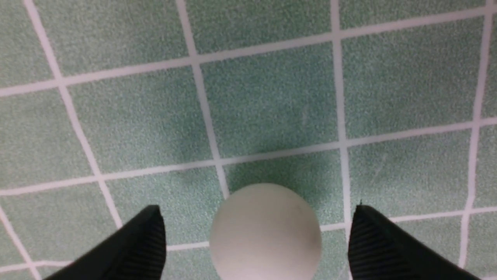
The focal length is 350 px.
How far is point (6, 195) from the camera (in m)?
0.14
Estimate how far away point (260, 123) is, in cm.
12.7
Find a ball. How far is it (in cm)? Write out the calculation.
Position in the image: (265, 240)
Edges: (210, 231), (320, 231)
Size in pixels = 320 − 210 = 110 px
True size ≈ 3.8 cm
Depth = focal length × true size / size in pixels = 350 × 3.8 / 110 = 12.1 cm
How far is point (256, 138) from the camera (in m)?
0.13
